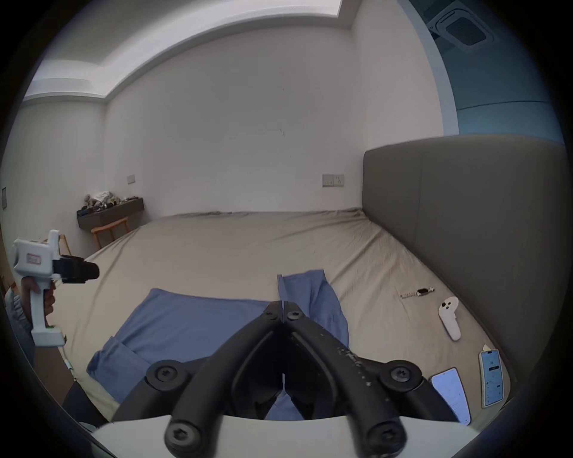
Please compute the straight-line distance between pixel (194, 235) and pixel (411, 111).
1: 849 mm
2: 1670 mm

2

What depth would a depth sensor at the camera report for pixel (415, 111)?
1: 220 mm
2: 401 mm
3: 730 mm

3

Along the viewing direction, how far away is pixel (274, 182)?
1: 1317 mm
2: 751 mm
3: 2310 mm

1

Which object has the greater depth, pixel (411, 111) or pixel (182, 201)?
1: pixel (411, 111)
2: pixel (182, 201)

2

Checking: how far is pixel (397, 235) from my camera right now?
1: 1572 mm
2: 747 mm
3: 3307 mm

2

